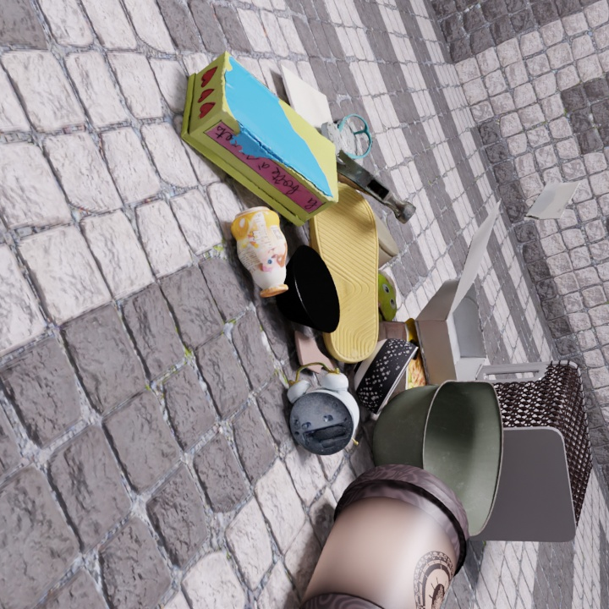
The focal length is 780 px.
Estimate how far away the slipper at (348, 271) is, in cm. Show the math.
Opposite edges: (338, 183), (356, 362)
Physical span across the line of sight ≈ 26.5 cm
Apparent span = sqrt((356 - 338)^2 + (362 - 183)^2) = 180 px
Depth = focal length * physical span / apparent span = 780 * 26.5 / 180 = 114.8 cm
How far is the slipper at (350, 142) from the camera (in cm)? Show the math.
Opposite edges: (323, 134), (366, 119)
Physical span across the line of sight ≈ 8.3 cm
Apparent span = sqrt((366 - 323)^2 + (134 - 119)^2) = 46 px
Depth = focal length * physical span / apparent span = 780 * 8.3 / 46 = 140.7 cm
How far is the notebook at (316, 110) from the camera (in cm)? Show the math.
Opposite edges: (280, 69), (344, 141)
Physical span across the line of sight ≈ 16.7 cm
Apparent span = sqrt((344 - 280)^2 + (141 - 69)^2) = 96 px
Depth = focal length * physical span / apparent span = 780 * 16.7 / 96 = 135.7 cm
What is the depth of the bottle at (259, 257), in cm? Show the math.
Opposite edges: (250, 207), (276, 295)
Physical span across the line of sight ≈ 11.5 cm
Apparent span = sqrt((276 - 250)^2 + (295 - 207)^2) = 92 px
Depth = focal length * physical span / apparent span = 780 * 11.5 / 92 = 97.5 cm
